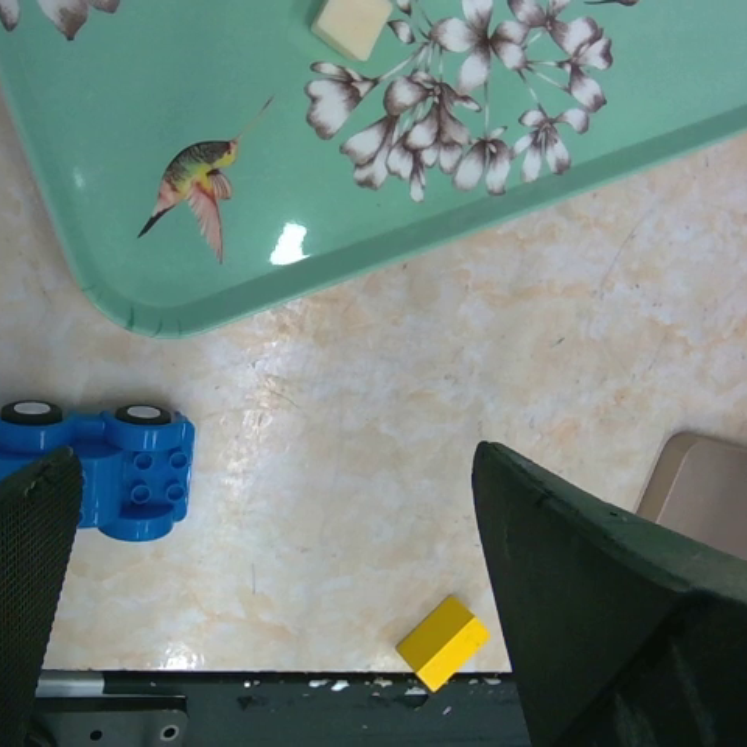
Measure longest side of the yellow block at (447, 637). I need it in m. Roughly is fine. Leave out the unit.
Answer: 0.05
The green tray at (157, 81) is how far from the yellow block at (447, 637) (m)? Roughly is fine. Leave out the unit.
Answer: 0.35
